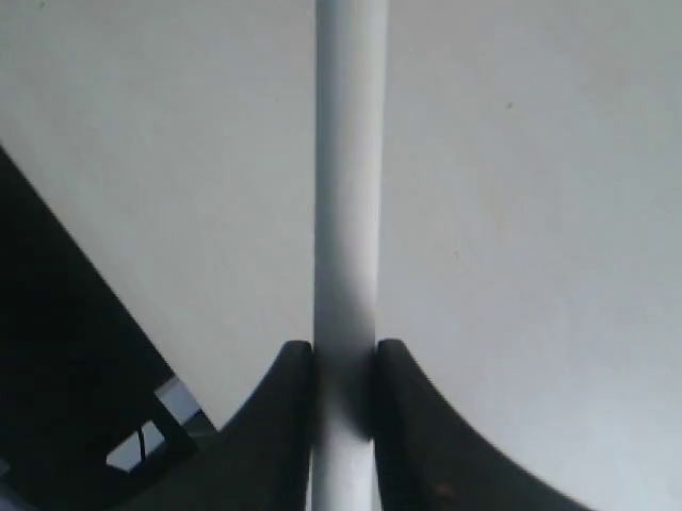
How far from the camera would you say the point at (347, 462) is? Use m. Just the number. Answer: 0.107
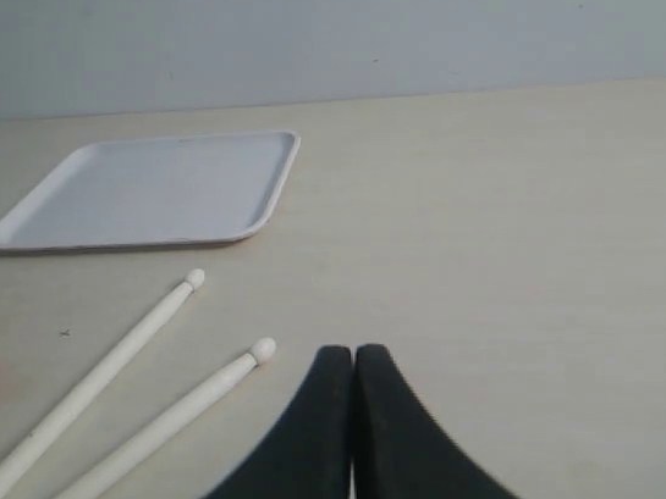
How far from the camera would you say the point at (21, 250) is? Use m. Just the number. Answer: 0.533
